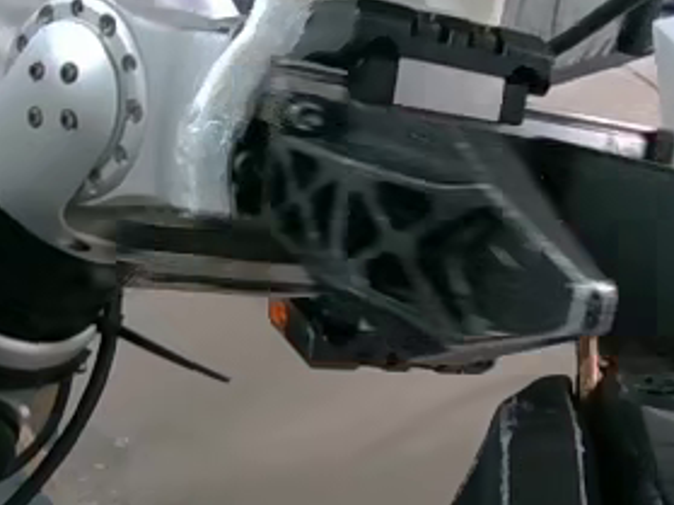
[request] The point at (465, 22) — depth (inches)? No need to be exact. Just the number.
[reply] 7
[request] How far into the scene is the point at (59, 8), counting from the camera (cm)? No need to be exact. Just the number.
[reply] 27
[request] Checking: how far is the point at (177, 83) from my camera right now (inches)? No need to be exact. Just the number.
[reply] 9
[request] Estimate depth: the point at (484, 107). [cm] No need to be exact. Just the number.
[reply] 17
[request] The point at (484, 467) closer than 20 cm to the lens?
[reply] Yes
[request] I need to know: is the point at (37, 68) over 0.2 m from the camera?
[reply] Yes
